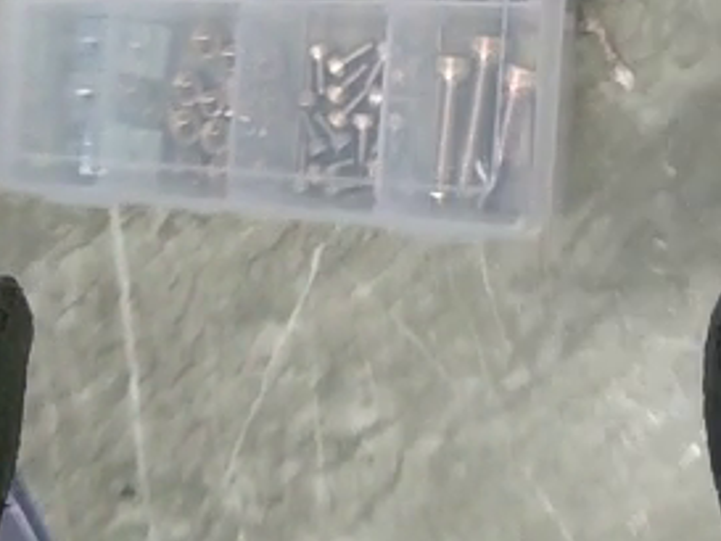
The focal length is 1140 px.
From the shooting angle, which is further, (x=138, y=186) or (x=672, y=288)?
(x=138, y=186)

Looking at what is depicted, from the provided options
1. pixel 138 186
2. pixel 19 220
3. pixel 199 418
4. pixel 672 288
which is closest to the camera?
pixel 672 288

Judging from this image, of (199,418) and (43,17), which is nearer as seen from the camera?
(43,17)

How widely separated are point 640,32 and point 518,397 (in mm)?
122

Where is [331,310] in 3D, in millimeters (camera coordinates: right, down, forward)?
(-10, 13, 396)

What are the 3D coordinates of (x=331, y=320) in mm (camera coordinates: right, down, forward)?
(-10, 16, 397)

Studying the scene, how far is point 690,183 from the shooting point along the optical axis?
341 mm

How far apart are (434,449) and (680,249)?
105 millimetres

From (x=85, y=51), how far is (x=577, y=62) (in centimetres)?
16.5

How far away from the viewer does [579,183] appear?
0.36 meters

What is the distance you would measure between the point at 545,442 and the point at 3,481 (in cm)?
24.5

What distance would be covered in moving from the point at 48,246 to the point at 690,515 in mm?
256

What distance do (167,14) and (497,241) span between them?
0.431ft

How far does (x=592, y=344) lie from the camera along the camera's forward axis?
1.173 ft

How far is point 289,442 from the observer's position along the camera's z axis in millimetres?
407

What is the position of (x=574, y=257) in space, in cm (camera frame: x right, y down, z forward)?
(6.8, -0.5, 35.8)

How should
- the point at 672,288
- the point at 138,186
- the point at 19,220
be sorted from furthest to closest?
the point at 19,220 → the point at 138,186 → the point at 672,288

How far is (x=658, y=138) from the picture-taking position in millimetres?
345

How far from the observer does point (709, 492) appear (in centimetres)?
34.5

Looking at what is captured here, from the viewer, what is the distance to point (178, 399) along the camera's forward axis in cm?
42.6

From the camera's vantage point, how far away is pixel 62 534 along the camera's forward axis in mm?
452

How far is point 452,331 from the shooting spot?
0.38 meters

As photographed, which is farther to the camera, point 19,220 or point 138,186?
point 19,220
